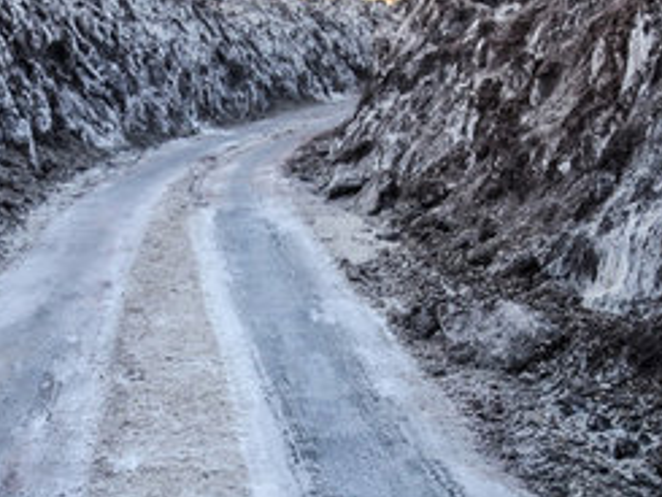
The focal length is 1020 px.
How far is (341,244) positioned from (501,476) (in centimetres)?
1053

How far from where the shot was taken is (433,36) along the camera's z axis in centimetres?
2938

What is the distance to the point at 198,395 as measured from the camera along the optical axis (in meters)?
12.6

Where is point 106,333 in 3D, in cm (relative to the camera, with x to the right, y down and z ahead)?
(-336, 128, 1500)

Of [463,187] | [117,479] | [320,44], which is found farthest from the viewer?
[320,44]

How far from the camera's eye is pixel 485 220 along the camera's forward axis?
19352 millimetres

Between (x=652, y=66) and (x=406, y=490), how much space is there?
30.8 feet

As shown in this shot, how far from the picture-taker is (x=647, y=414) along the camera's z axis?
11441 mm

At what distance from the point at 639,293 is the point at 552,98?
25.9 feet

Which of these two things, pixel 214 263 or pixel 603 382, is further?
pixel 214 263

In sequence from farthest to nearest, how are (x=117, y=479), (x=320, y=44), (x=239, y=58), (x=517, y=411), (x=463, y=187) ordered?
(x=320, y=44)
(x=239, y=58)
(x=463, y=187)
(x=517, y=411)
(x=117, y=479)

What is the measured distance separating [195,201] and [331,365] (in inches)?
510

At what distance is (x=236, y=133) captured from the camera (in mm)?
45166

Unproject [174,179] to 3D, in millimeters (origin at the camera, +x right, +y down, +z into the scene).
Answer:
(-4629, -2040, 29862)

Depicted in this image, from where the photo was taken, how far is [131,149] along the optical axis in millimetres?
37633

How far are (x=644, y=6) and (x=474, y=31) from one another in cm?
857

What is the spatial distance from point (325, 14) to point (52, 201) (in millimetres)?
45923

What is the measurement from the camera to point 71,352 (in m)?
14.2

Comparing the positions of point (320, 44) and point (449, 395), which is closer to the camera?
point (449, 395)

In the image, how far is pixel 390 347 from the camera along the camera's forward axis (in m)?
14.6

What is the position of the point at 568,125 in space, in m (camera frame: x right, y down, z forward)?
(4.06, -2.14, 18.88)

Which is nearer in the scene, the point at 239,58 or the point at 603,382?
the point at 603,382
